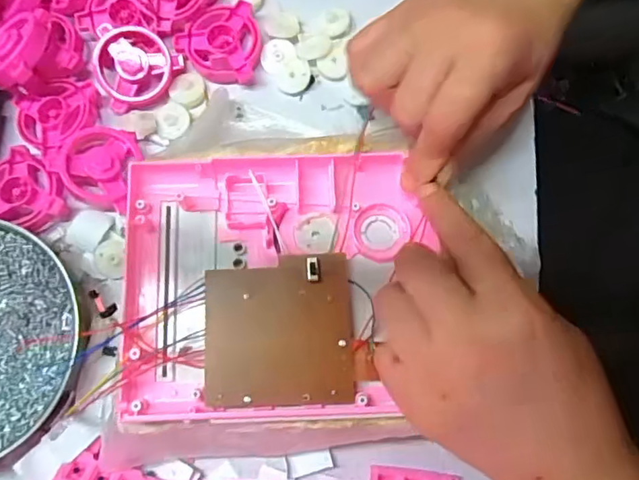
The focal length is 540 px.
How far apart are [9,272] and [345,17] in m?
0.258

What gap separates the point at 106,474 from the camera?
0.279m

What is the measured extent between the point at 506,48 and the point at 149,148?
0.217 meters

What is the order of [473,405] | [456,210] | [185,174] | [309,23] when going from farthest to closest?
1. [309,23]
2. [185,174]
3. [456,210]
4. [473,405]

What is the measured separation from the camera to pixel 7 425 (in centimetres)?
28.9

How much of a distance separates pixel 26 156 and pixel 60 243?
0.059m

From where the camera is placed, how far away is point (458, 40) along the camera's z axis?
253mm

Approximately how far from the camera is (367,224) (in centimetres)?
29.5

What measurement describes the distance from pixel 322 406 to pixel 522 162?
18.7 cm

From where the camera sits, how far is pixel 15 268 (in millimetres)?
301

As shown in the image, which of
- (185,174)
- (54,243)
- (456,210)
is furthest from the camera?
(54,243)

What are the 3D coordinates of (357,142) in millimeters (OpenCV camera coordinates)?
(21, -53, 291)

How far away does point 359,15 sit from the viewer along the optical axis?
0.360 metres

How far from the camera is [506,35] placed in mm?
245

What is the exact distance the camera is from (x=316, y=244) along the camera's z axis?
290 mm

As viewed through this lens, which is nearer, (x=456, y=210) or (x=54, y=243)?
(x=456, y=210)

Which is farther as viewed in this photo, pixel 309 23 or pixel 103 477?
pixel 309 23

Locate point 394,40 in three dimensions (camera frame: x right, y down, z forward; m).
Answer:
(0.038, -0.100, 0.271)

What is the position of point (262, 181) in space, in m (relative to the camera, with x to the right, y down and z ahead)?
(-0.031, -0.032, 0.293)

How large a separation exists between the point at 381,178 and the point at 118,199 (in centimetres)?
15.7

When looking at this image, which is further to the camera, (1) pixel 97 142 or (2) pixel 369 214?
(1) pixel 97 142

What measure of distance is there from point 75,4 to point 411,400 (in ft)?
1.053

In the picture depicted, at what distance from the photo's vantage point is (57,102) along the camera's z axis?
1.095ft
